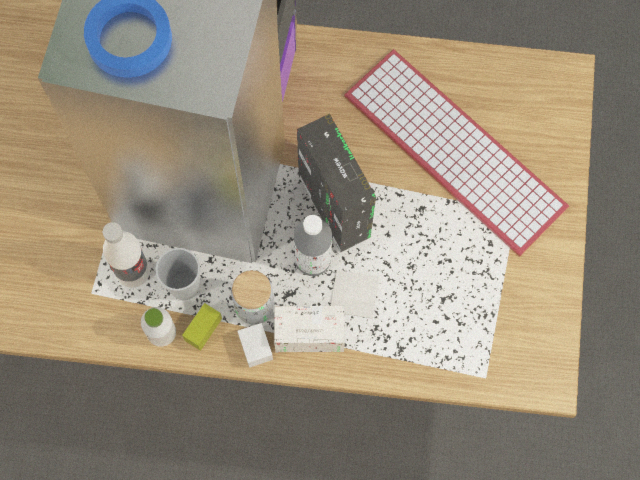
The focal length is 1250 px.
Input: From the camera, how far is the keyboard near (457,152)? Give it in metres. Digits only.
Output: 2.24
Input: How much jaw opening does the jar near (253,297) require? Give it in metres. Digits only.
Output: 0.07
Input: How wide does the keyboard near (457,152) measure? Give it in metres. Digits only.
Output: 0.13
Input: Figure out the length of the keyboard near (457,152). Give it in metres. Digits only.
Output: 0.43
